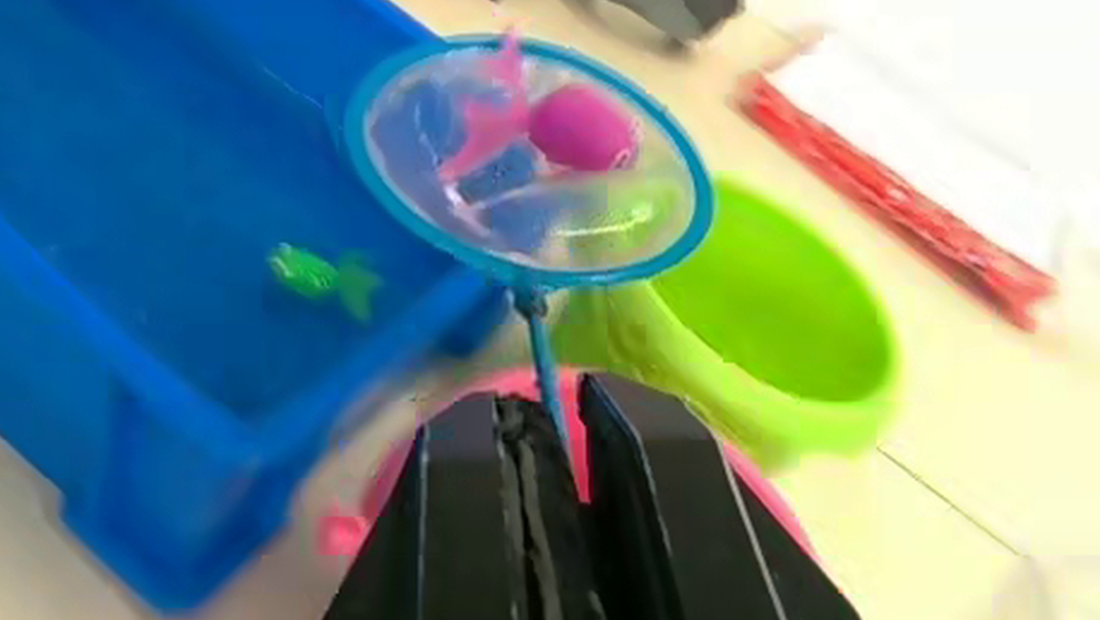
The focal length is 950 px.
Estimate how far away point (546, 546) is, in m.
0.068
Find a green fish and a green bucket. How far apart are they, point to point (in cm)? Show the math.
Green fish: at (303, 272), depth ≈ 30.3 cm
Green bucket: at (767, 332), depth ≈ 36.1 cm
Offset in the image plane ≈ 16.7 cm
Depth offset = 36.1 - 30.3 = 5.8 cm
Straight-line distance = √(offset in the image plane² + depth offset²) = √(16.7² + 5.8²) = 17.7 cm
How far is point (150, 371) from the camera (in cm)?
19.0
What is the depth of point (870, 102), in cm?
59.5
